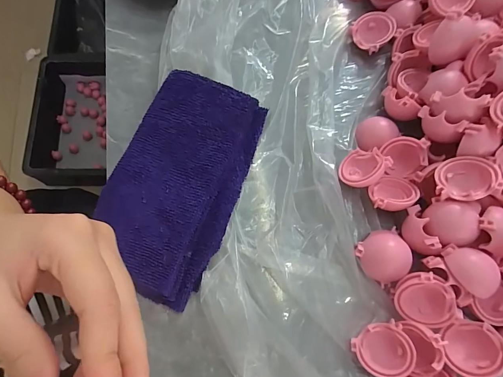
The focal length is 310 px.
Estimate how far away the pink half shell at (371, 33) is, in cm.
23.7
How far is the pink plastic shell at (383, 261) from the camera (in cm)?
19.1
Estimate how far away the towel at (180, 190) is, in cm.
20.4
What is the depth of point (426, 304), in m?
0.17
